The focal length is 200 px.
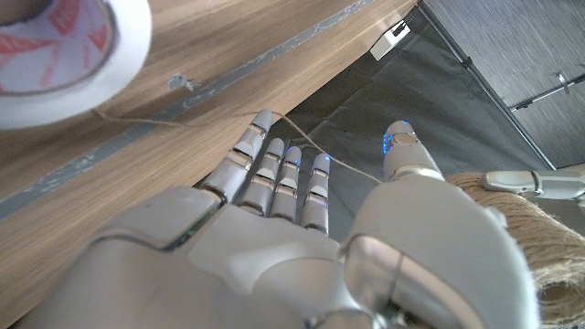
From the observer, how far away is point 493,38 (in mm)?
1506

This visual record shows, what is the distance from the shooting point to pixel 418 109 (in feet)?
2.329

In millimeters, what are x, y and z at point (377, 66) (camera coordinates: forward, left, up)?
(718, -289, 344)

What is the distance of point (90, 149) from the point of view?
5.47 inches

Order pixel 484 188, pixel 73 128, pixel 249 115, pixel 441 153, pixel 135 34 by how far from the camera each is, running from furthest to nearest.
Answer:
pixel 441 153 > pixel 249 115 > pixel 484 188 > pixel 73 128 > pixel 135 34

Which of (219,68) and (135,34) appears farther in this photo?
(219,68)

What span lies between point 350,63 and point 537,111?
1847mm

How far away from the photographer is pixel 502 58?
152.1cm

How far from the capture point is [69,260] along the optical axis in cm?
25.1

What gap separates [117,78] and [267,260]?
0.288 ft

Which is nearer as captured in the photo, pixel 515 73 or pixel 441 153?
pixel 441 153

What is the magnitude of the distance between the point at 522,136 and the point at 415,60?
1.753ft

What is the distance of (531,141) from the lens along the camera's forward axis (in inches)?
32.51

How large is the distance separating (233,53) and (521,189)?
0.256m

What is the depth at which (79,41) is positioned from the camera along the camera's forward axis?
0.236ft

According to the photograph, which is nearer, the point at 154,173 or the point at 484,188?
the point at 484,188

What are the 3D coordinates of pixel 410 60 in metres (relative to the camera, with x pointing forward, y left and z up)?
(0.772, -0.436, 0.389)

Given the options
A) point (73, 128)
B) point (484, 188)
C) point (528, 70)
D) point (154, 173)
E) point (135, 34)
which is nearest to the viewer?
point (135, 34)

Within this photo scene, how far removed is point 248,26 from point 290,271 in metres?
0.168

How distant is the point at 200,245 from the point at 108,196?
0.693 ft

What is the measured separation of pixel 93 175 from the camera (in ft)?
0.530

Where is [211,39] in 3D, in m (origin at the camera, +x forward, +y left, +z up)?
(0.142, 0.059, 0.085)

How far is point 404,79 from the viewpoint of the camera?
0.737 m
